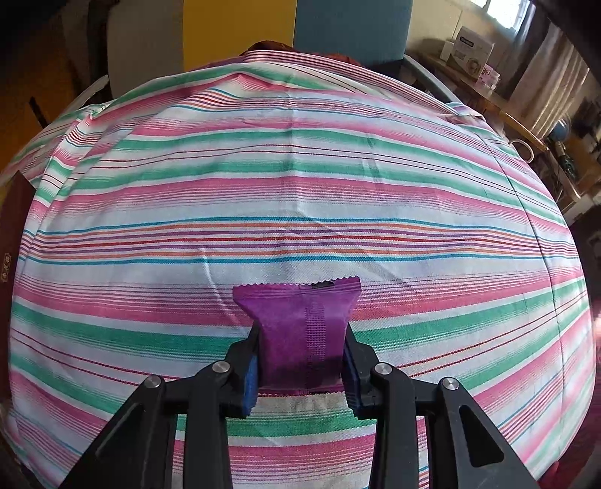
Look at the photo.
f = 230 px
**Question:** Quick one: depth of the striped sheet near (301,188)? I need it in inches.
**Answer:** ~6.2in.

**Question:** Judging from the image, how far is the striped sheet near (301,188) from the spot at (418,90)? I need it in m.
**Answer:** ~0.339m.

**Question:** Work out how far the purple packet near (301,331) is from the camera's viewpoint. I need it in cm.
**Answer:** ~8.9cm.

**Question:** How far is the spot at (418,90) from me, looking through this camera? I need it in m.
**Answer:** ~0.275m.

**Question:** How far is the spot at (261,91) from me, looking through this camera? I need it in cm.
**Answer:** ~21.7cm.

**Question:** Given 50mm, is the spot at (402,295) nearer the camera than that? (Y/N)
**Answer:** N.

